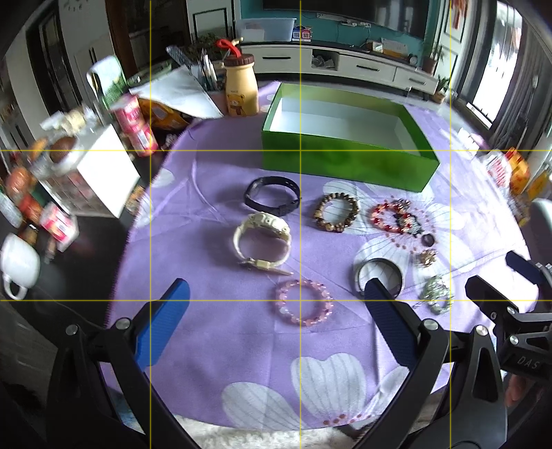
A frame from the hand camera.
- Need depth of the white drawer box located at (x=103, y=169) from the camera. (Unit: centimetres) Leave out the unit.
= 23.6
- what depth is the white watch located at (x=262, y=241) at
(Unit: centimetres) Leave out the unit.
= 25.6
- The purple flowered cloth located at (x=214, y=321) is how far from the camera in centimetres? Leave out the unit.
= 20.1
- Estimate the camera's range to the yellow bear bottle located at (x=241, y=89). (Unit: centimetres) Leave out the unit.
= 37.3
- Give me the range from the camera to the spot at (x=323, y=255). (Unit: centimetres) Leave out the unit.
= 24.7
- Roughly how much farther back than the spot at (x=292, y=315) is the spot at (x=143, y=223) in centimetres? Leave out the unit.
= 6.3
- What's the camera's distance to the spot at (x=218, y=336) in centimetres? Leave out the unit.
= 19.2
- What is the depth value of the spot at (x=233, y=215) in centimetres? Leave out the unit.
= 27.8
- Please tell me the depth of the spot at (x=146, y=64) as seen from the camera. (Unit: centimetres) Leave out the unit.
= 201.6
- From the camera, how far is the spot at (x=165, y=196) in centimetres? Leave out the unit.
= 29.4
